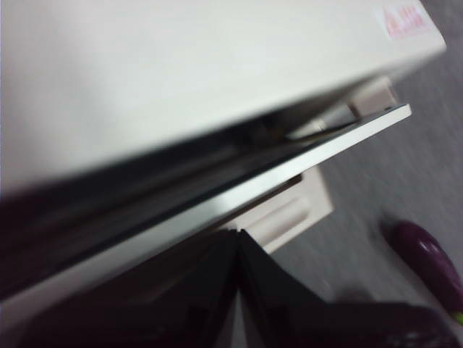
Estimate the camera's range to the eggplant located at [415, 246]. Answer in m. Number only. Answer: 0.411
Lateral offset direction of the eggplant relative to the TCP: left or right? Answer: right
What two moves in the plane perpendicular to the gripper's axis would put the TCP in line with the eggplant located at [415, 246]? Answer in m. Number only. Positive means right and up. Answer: (0.221, -0.157)
